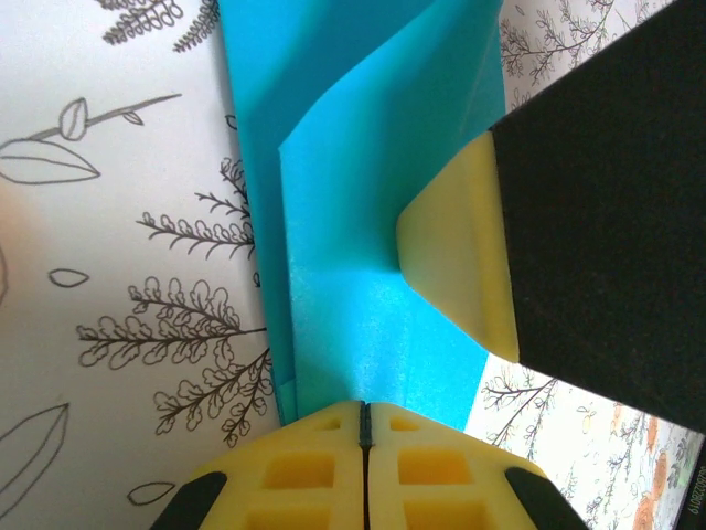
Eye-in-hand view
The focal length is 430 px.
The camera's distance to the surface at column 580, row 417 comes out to 185 millimeters.
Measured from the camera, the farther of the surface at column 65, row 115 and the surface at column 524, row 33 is the surface at column 524, row 33.
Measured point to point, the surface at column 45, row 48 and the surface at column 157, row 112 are 16 millimeters apart.
